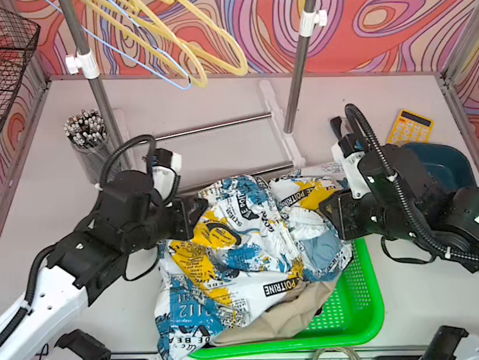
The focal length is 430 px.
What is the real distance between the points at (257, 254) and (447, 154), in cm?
52.9
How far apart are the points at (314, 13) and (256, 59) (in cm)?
47.1
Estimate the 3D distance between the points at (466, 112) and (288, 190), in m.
0.676
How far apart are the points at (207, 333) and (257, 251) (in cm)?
15.5
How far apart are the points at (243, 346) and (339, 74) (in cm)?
81.1
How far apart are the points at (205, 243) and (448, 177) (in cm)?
62.5
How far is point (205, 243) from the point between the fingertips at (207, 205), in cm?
6.7
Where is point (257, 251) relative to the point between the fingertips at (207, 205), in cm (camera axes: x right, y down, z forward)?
8.8, 7.8, -1.5
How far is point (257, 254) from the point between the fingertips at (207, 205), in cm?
12.6
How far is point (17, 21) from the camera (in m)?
0.853
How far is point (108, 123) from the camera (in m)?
0.835
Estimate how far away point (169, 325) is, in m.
0.696
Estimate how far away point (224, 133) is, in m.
1.078
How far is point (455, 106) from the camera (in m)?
1.211
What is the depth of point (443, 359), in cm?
64.2
